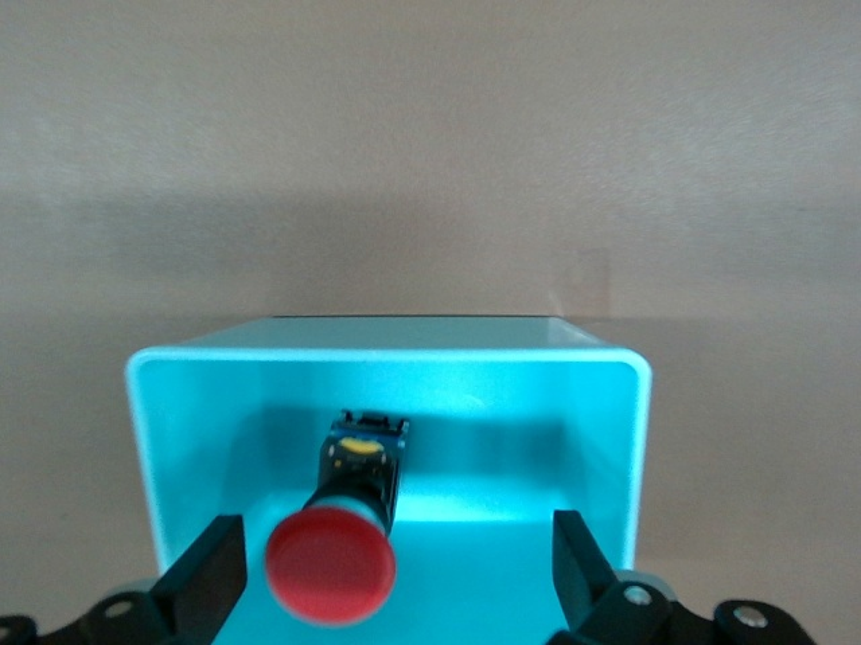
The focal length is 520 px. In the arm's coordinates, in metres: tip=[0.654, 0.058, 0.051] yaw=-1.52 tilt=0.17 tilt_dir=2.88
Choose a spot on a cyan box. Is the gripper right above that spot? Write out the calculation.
Cyan box: pixel (392, 352)
Going straight down, the gripper lands at: (401, 525)
Offset right in the image ≈ -0.001 m
Offset up in the image ≈ 0.057 m
Image right, in the arm's axes = (cos(yaw), sin(yaw)) = (cos(-1.52), sin(-1.52)) = (0.051, -0.999)
Image up, in the arm's axes = (-sin(yaw), cos(yaw)) = (0.999, 0.051)
Move = offset right · image right + offset up · image up = -0.001 · (0.051, -0.999) + 0.057 · (0.999, 0.051) = (0.057, 0.004) m
Target = tip + move = (0.654, 0.058) + (0.057, 0.004) = (0.711, 0.062) m
Length of the move = √(0.057² + 0.004²) = 0.057 m
Lined up (within 0.02 m)? 0.057 ≥ 0.02, so no
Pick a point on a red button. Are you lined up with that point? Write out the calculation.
Red button: pixel (332, 566)
Going straight down, the gripper lands at: (401, 525)
Offset right in the image ≈ -0.019 m
Offset up in the image ≈ -0.004 m
Image right, in the arm's axes = (cos(yaw), sin(yaw)) = (cos(-1.52), sin(-1.52)) = (0.051, -0.999)
Image up, in the arm's axes = (-sin(yaw), cos(yaw)) = (0.999, 0.051)
Move = offset right · image right + offset up · image up = -0.019 · (0.051, -0.999) + (-0.004) · (0.999, 0.051) = (-0.005, 0.019) m
Target = tip + move = (0.654, 0.058) + (-0.005, 0.019) = (0.649, 0.077) m
Length of the move = √((-0.005)² + 0.019²) = 0.01965 m
Lined up (within 0.02 m)? 0.01965 < 0.02, so yes
